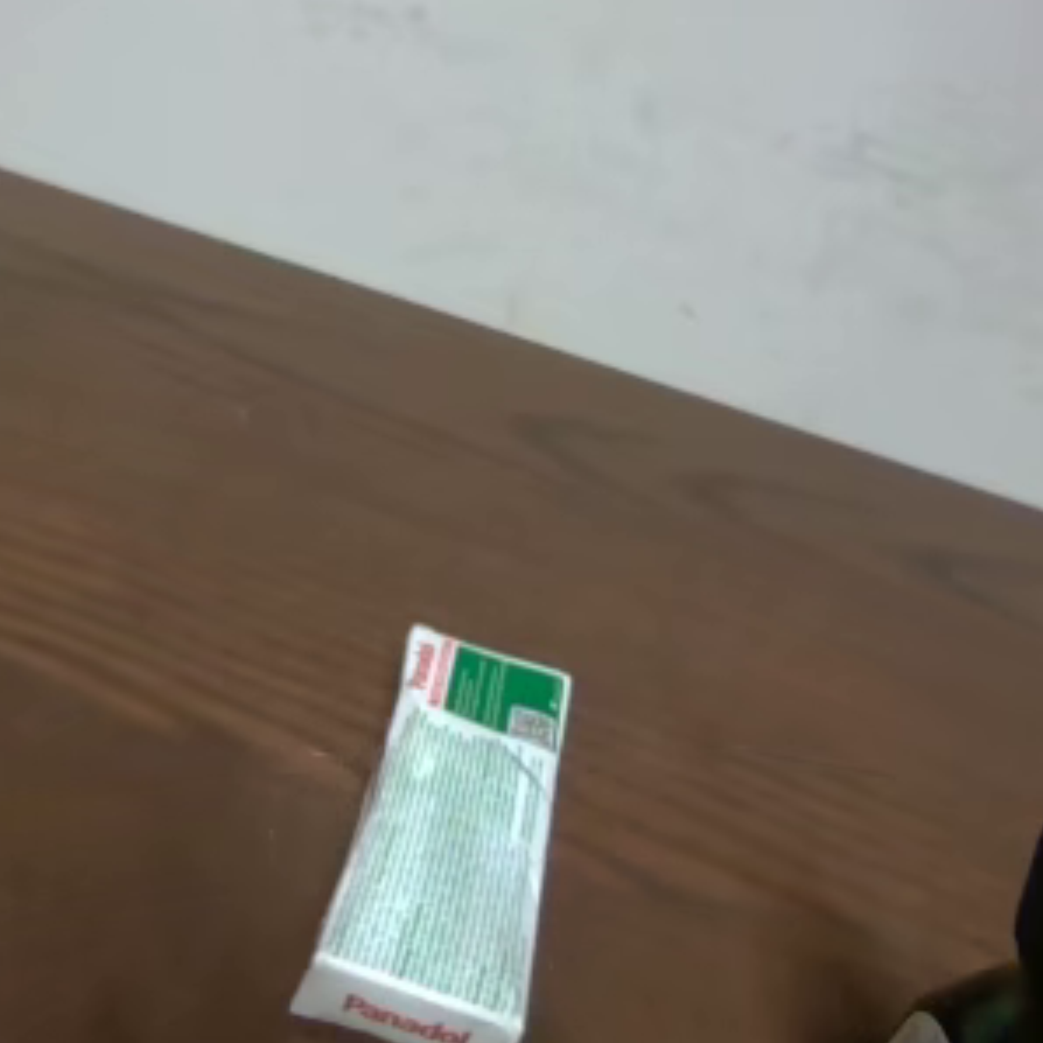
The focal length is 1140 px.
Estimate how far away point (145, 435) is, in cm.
45.0
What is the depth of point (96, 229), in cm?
60.1
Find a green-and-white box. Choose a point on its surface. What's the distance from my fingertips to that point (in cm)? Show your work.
Where the fingertips would meet: pixel (447, 884), depth ≈ 9.5 cm
Green-and-white box: pixel (421, 971), depth ≈ 25.1 cm
Forward = object depth − fingertip depth = 25.1 − 9.5 = 15.6 cm
Right of the fingertips ≈ -0.7 cm
Down from the fingertips ≈ 7.5 cm
Distance = √(forward² + right² + down²) = √(15.6² + (-0.7)² + 7.5²) = 17.3 cm
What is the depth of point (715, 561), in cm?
48.1
